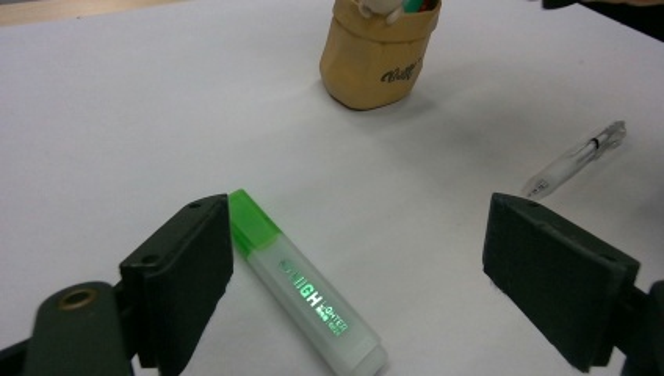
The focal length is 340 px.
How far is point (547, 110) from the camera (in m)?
0.313
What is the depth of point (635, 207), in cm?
24.7
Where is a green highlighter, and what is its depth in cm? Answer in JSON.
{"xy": [304, 292], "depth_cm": 16.5}
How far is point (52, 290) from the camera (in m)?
0.165
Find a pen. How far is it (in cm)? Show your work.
Pixel: (573, 157)
Edges: (566, 150), (580, 171)
Size in pixels = √((580 - 566)² + (171 - 150)²) = 25 px
Real size ≈ 1.9 cm
Depth = focal length × real size / size in pixels = 340 × 1.9 / 25 = 25.8 cm
